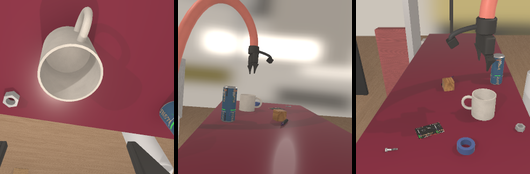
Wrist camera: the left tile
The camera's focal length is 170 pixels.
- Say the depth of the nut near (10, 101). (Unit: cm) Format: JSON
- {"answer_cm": 30.6}
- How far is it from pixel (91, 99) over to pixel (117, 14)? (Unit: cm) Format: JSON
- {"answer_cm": 16.1}
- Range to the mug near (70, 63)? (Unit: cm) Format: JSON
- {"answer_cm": 28.3}
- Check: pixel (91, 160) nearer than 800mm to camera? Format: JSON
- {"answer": false}
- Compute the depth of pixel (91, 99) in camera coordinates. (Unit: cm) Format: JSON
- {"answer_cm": 33.8}
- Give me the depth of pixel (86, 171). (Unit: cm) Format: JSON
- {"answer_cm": 204.5}
